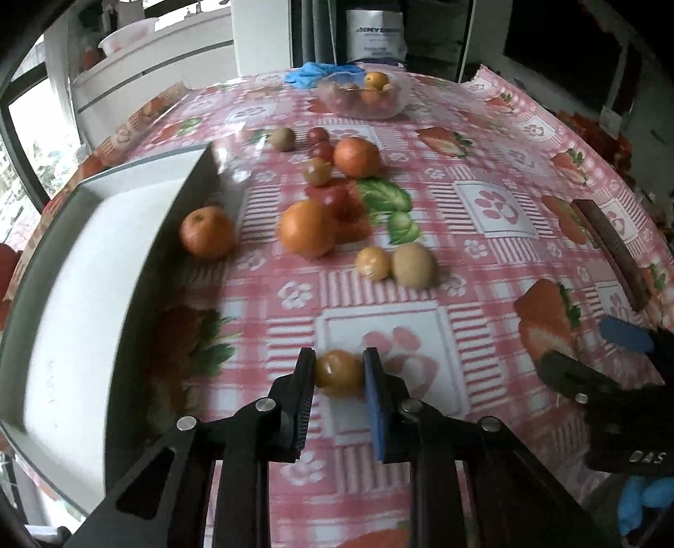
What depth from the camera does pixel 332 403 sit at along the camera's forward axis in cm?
11.6

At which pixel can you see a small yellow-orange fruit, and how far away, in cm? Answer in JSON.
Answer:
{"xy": [340, 372], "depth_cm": 10.8}

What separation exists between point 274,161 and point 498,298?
8.89 inches

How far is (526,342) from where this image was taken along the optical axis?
131 millimetres

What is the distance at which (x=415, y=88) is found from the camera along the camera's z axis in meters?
0.426

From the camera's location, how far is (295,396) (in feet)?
0.275

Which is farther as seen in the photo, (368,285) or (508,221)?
(508,221)

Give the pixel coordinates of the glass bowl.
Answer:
[360,97]

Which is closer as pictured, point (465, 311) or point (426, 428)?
point (426, 428)

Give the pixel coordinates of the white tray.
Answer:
(83, 295)

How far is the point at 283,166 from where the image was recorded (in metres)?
0.228

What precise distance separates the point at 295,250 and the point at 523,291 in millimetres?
159

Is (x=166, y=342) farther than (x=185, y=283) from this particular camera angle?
No

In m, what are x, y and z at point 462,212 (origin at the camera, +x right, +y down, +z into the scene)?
(0.104, -0.052, 0.196)

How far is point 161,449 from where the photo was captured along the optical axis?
0.169ft

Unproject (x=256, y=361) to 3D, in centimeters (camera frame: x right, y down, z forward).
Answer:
(-4.2, 4.5, 12.7)

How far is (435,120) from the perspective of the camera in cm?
31.7

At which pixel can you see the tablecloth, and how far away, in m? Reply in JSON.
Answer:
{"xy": [485, 261], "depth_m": 0.167}

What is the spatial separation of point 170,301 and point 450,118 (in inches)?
16.94

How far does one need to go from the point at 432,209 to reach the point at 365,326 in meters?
0.115

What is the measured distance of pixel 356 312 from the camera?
0.473 feet
